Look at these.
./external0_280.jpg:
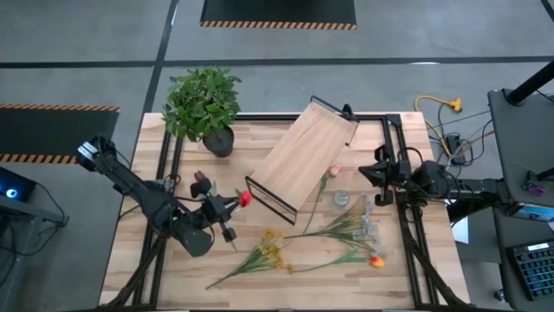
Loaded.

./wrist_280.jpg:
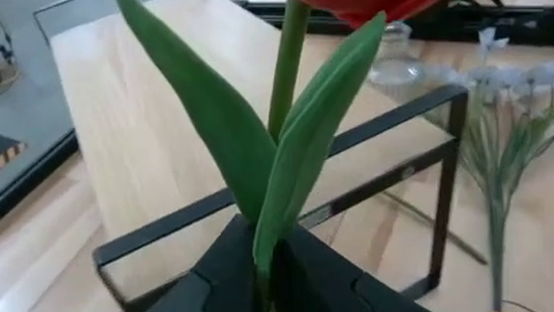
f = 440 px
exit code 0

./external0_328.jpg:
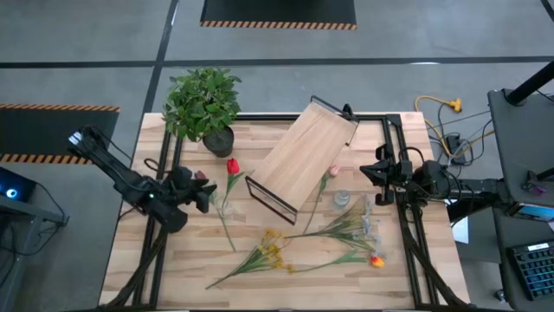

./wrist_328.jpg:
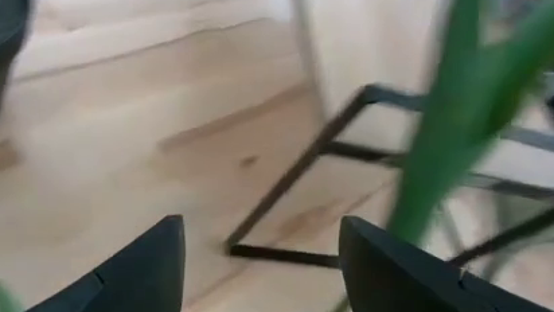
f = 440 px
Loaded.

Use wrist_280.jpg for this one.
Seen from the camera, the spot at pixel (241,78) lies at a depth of 16.5 inches.
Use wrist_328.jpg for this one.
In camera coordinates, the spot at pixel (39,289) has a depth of 10.4 inches.
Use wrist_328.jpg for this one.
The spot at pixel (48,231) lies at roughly 11.2 inches from the camera.
